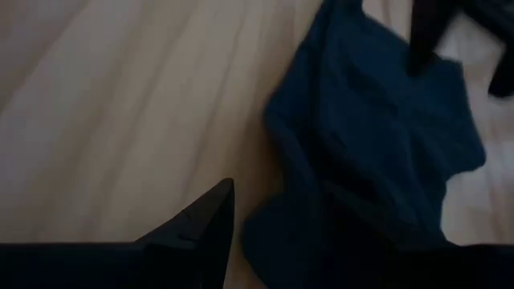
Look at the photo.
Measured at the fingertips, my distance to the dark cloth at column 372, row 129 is 14.2 centimetres.
